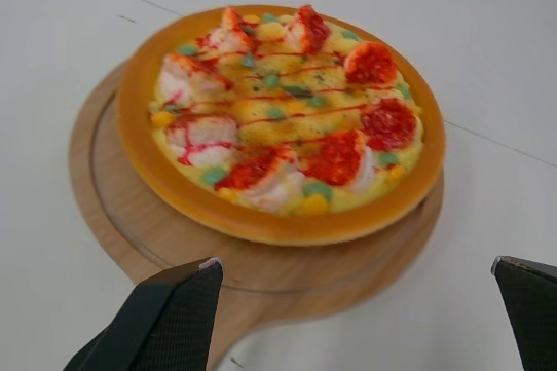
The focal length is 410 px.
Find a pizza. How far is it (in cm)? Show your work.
Position in the image: (286, 114)
Endpoints: (148, 114), (419, 107)
Size in the image = sqrt((419 - 148)^2 + (114 - 107)^2) = 271 px
Physical size ≈ 13.8 cm
Distance from the camera = focal length * physical size / size in the image = 410 * 13.8 / 271 = 20.9 cm
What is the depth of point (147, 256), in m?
0.17
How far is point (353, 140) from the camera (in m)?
0.18
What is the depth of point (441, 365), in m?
0.18
